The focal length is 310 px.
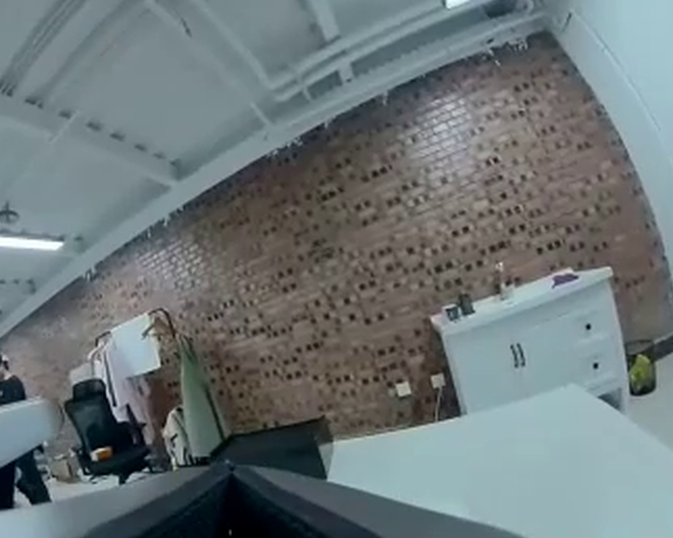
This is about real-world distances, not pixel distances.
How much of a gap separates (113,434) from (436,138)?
139.27 inches

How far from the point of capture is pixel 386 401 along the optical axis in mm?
2240

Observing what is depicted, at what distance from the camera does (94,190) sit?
2.44 meters

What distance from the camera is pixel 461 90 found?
2.31 metres

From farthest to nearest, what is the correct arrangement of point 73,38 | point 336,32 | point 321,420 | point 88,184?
point 88,184, point 336,32, point 73,38, point 321,420

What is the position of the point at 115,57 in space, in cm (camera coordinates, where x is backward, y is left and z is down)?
(-146.2, 122.3, -137.9)

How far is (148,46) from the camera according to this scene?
1542 millimetres

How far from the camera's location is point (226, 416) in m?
2.50

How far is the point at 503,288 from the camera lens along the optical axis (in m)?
2.11

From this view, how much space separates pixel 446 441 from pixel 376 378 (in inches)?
69.86

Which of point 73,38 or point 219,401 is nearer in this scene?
point 73,38

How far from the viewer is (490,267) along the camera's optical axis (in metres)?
2.18

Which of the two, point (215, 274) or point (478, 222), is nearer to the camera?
point (478, 222)

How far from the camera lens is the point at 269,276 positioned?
2489mm

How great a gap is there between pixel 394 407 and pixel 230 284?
5.347ft

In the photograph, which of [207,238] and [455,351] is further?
[207,238]

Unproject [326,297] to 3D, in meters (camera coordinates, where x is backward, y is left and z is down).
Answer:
(-2.389, 0.073, 0.207)

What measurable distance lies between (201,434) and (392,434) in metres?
1.93

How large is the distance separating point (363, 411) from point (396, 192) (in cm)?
159.7

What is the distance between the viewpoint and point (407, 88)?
2.38 meters

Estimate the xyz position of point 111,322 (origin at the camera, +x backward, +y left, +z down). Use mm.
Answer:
(-2833, 2446, 549)

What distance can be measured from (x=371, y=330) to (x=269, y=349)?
2.694ft

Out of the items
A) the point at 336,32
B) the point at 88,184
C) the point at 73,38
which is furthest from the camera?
the point at 88,184
